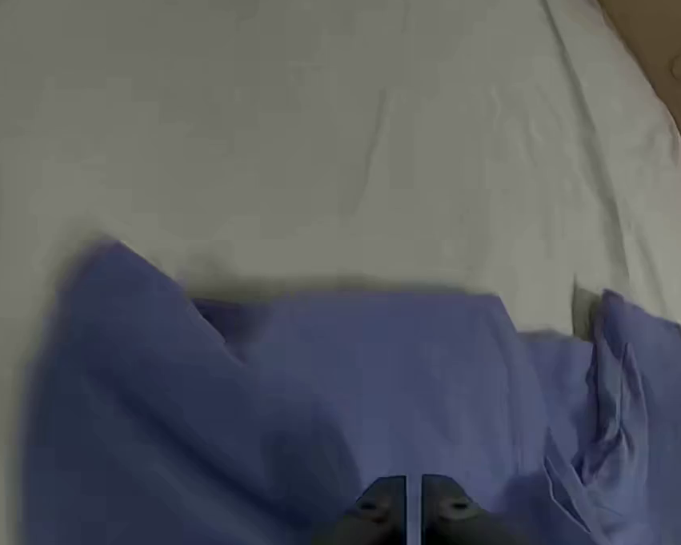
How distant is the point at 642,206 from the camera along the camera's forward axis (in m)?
0.382

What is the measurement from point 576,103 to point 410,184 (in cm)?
29.8

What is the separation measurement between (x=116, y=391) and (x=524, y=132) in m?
0.324

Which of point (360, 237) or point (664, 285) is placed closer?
point (360, 237)

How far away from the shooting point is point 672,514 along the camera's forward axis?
0.641 feet

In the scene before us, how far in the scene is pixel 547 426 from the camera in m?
0.190

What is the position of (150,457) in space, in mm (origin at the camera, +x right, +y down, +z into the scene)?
(-61, 56, 129)

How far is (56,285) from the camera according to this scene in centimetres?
14.2

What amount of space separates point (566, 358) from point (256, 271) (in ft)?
0.539

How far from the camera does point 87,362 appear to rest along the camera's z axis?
132 mm

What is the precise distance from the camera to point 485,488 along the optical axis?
164 millimetres

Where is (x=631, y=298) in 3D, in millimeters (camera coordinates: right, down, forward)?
(219, 18, 296)

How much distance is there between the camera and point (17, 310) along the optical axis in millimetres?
132

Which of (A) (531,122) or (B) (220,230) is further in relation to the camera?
(A) (531,122)

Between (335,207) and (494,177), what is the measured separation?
0.409 ft

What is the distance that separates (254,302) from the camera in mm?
173

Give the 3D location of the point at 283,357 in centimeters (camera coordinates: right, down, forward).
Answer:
(-2.0, 2.9, 15.7)

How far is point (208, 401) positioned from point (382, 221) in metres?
0.122

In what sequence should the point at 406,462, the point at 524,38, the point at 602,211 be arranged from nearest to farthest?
the point at 406,462, the point at 602,211, the point at 524,38

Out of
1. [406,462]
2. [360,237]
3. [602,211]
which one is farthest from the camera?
[602,211]

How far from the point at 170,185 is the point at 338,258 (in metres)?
0.079

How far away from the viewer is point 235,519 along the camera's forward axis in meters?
0.130

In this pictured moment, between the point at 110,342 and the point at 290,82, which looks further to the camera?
the point at 290,82
